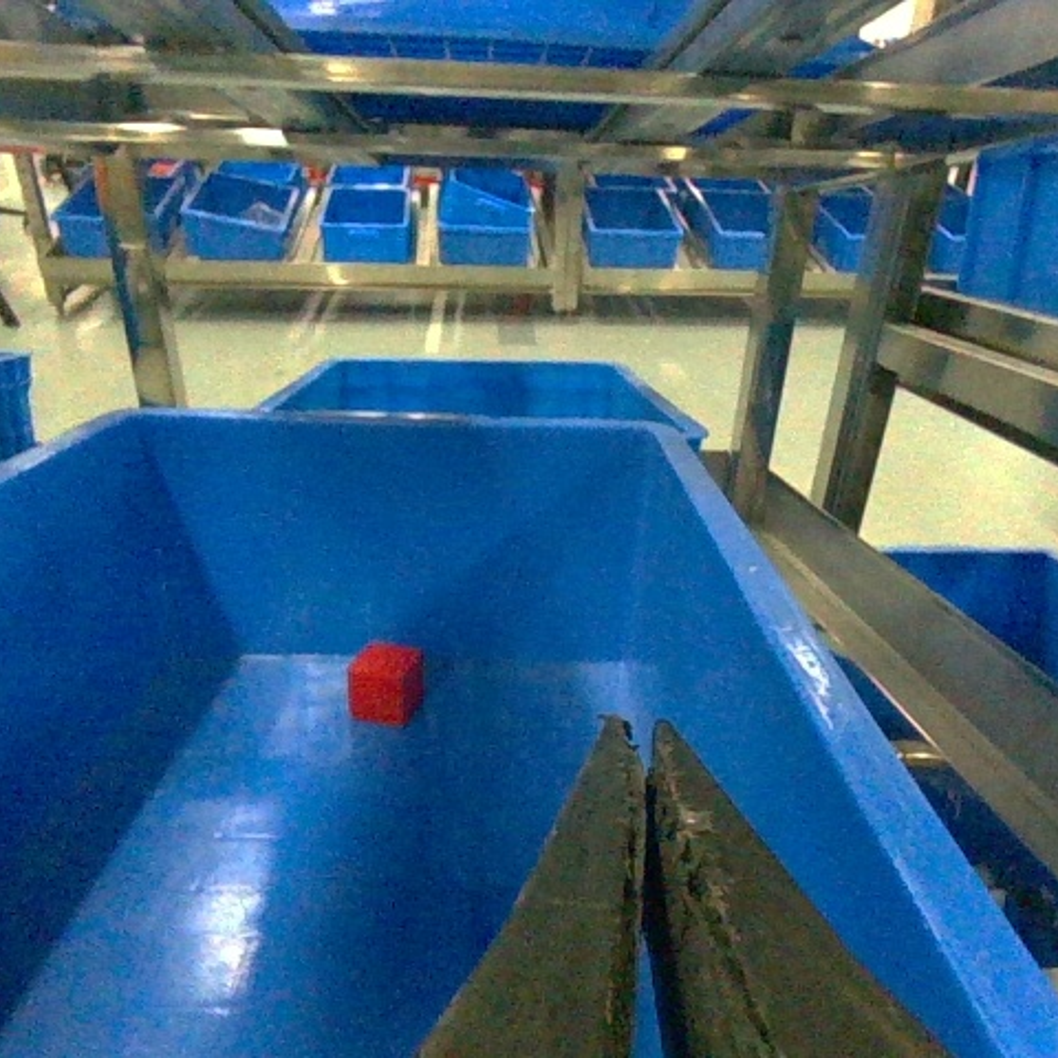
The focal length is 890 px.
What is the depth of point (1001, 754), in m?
0.545
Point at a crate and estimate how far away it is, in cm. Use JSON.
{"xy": [770, 638], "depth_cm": 27.6}
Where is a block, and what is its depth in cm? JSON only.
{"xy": [384, 684], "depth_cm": 52.4}
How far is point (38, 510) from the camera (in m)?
0.446
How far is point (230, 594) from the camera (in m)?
0.590
